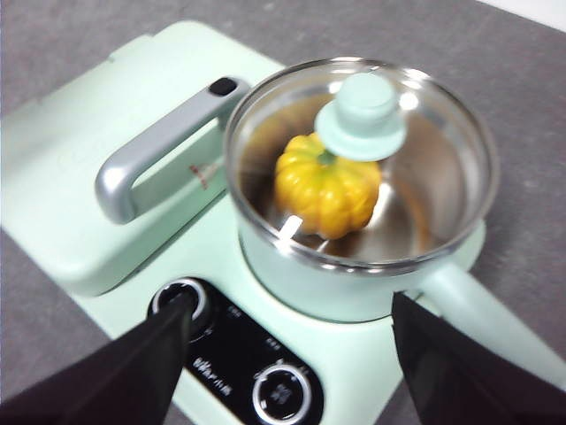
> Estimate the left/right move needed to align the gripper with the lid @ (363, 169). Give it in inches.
2.0 inches right.
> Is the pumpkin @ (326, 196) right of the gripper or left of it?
right
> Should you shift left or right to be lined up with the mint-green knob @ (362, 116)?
Right, no doubt.
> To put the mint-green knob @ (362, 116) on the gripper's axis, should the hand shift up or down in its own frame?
It's up.
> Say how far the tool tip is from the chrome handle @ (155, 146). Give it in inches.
About 7.1 inches straight-line.
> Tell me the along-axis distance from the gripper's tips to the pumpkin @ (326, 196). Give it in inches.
That'd be 5.9 inches.
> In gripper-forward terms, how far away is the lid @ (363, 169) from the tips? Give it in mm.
Approximately 163 millimeters.
